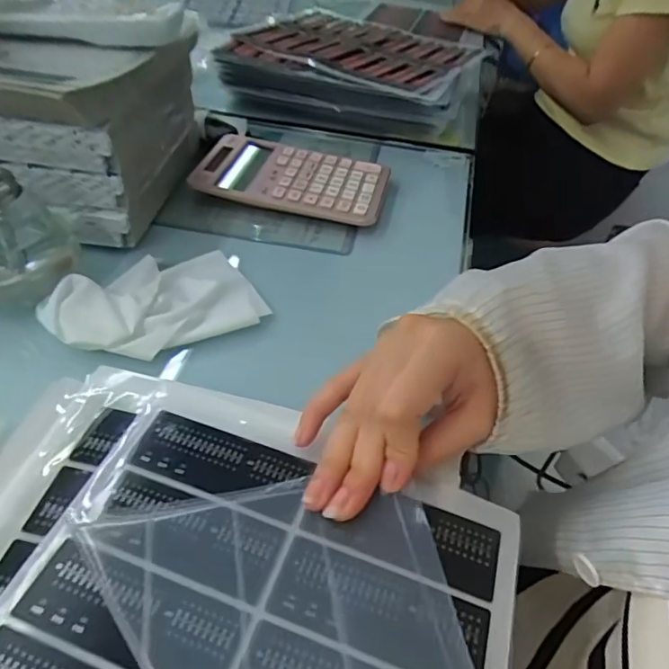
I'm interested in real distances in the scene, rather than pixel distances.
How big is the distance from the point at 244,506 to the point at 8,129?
12.45 inches

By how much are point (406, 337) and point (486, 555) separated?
0.110 meters

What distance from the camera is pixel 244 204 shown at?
18.89 inches

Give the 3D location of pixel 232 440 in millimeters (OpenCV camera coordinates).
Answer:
(-55, 57, 281)

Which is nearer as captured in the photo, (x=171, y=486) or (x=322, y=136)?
(x=171, y=486)

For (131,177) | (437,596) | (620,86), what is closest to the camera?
(437,596)

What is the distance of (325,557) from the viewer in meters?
0.241

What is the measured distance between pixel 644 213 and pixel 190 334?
47.01 inches

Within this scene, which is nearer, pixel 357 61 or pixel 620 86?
pixel 357 61

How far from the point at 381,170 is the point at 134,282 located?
0.264 metres

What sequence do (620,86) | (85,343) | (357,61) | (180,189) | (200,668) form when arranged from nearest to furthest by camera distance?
(200,668)
(85,343)
(180,189)
(357,61)
(620,86)

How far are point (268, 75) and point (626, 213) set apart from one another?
3.122 ft

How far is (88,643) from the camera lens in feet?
0.692

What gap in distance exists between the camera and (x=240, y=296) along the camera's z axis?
1.278 ft

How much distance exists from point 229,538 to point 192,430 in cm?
6.5

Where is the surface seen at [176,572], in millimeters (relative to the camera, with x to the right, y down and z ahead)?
(-70, 106, 232)

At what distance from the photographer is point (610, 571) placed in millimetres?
255

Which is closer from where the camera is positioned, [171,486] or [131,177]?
[171,486]

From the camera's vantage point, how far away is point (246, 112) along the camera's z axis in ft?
2.112

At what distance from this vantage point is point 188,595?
8.90 inches

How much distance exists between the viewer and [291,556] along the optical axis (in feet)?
0.789

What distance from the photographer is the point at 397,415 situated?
234mm

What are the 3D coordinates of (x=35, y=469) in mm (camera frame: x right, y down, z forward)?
(-152, 69, 265)
